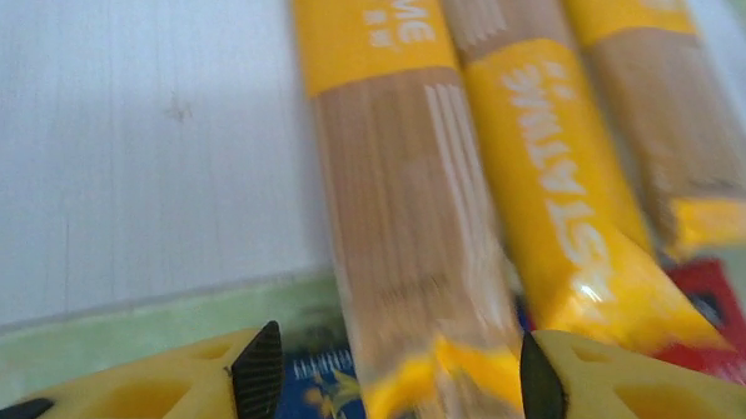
Would nudging the brown spaghetti pack @ (427, 302) leftward in the camera's view give it more room from the yellow-orange pack @ (711, 195)? -> Yes.
Would a person facing the camera need to reach to their right to get the yellow-orange pack @ (711, 195)? -> No.
